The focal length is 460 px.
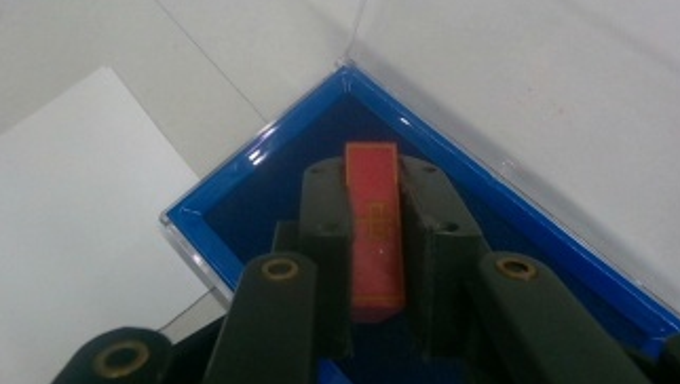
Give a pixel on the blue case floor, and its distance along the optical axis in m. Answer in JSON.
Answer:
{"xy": [252, 203], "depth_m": 0.146}

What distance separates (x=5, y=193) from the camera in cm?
16.8

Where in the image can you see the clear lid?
(567,53)

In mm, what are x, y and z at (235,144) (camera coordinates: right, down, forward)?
(-40, -18, 172)

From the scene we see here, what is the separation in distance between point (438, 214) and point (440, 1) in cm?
14.6

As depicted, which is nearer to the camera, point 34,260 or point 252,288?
point 252,288

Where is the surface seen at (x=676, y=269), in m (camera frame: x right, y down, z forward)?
(0.108, 0.025, 0.150)

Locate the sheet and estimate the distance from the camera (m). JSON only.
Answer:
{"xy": [17, 256], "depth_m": 0.159}

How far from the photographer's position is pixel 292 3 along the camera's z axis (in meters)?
0.199

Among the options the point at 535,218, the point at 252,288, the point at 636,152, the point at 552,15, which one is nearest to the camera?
the point at 252,288

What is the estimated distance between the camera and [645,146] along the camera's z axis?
0.545 ft

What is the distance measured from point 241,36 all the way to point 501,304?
16.6 centimetres

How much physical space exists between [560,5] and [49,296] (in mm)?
226

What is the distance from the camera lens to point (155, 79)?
0.609 ft

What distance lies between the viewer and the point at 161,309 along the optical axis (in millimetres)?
150

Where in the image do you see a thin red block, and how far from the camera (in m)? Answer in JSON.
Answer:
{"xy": [372, 220], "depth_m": 0.092}

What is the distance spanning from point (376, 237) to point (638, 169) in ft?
0.402

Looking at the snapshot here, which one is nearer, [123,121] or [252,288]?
[252,288]

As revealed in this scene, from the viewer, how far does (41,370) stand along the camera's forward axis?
0.144m

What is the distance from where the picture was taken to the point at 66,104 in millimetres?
182

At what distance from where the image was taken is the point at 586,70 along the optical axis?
17.9 centimetres
